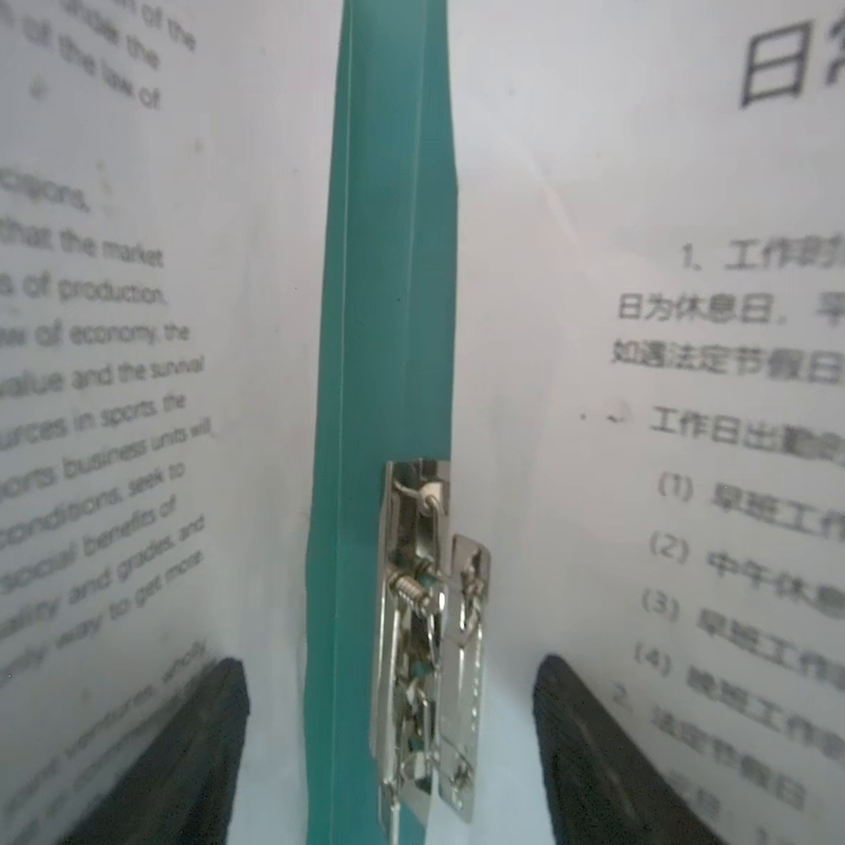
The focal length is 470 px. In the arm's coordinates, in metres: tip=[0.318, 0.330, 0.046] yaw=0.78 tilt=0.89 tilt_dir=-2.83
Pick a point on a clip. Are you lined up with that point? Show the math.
Clip: pixel (426, 636)
Where the gripper would land if lowered vertically: (462, 633)
Error right in the picture ≈ -0.009 m
Error up in the picture ≈ -0.004 m
Picture right, in the arm's axes = (cos(yaw), sin(yaw)) = (cos(0.78), sin(0.78)) = (0.711, 0.703)
Picture up, in the arm's axes = (-sin(yaw), cos(yaw)) = (-0.703, 0.711)
Move = error right × picture right + error up × picture up = -0.009 × (0.711, 0.703) + (-0.004) × (-0.703, 0.711) = (-0.004, -0.009) m
New position = tip + move = (0.318, 0.330) + (-0.004, -0.009) = (0.314, 0.321) m
Distance to move = √((-0.004)² + (-0.009)²) = 0.010 m
Lined up (within 0.02 m)? 0.010 < 0.02, so yes
